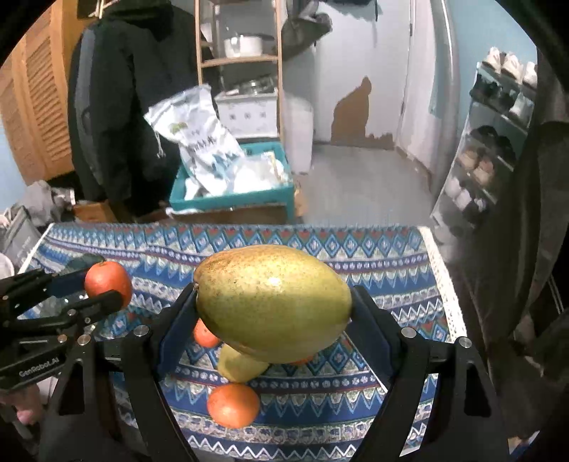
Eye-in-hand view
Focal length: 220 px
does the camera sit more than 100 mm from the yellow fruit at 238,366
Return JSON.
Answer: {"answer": true}
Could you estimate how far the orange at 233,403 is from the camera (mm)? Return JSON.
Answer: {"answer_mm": 183}
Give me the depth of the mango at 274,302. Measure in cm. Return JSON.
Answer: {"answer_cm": 8.0}
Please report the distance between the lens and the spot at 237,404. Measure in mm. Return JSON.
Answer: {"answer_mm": 183}
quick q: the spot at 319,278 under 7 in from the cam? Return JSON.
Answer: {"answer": true}
